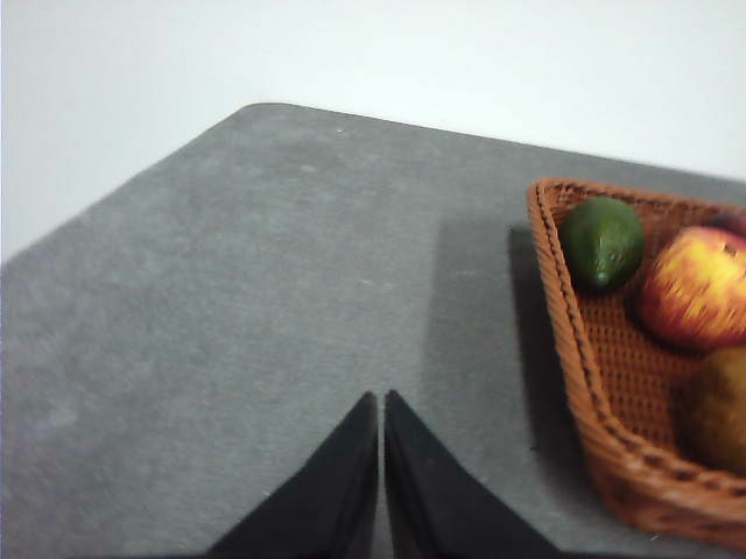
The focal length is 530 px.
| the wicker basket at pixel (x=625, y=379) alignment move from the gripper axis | Right 0.140 m, then down 0.091 m. |
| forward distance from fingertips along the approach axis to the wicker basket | 0.164 m. |
